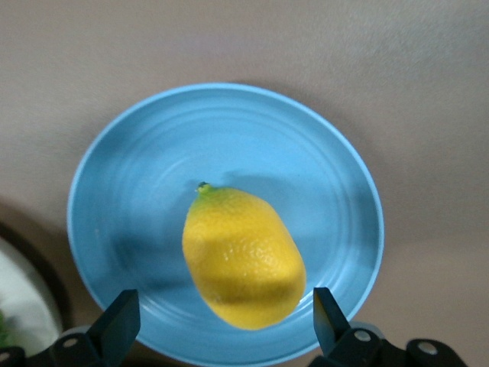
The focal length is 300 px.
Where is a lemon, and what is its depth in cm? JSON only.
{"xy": [242, 255], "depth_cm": 14.9}
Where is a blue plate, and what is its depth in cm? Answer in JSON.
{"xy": [153, 176], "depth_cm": 19.7}
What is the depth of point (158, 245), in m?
0.213
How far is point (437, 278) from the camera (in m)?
0.213
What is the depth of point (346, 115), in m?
0.183
